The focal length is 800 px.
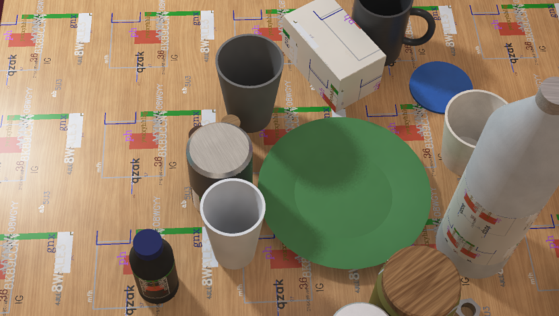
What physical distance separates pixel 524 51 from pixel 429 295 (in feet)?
1.564

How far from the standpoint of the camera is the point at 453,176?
100.5cm

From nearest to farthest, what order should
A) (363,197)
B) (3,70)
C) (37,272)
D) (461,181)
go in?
(461,181)
(37,272)
(363,197)
(3,70)

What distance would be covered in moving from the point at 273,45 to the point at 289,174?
0.522 feet

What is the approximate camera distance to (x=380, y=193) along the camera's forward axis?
98.4 centimetres

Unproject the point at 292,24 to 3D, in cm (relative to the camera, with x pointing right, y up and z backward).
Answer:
(1.7, 17.2, -103.2)

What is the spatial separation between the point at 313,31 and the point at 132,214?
0.324 metres

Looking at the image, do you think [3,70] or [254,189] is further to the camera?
[3,70]

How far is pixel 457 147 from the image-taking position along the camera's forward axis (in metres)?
0.947

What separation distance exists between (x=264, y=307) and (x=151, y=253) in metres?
0.163

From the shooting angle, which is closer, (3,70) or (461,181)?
(461,181)

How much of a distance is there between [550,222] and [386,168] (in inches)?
8.18

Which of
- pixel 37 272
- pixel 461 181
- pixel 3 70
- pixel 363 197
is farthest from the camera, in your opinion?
pixel 3 70

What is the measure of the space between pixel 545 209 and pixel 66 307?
0.580m

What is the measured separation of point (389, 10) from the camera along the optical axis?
1090mm

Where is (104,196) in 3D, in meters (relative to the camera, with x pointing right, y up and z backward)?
(-0.212, -0.047, -0.974)

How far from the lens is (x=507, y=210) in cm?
79.1

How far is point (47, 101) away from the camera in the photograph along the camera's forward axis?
1044 mm

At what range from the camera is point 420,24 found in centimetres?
113.3

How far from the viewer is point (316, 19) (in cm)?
103.7

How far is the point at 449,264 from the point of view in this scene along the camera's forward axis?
80.0cm

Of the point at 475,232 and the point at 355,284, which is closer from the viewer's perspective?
the point at 475,232

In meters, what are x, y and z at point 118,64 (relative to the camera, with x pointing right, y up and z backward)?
(-0.216, 0.126, -1.079)
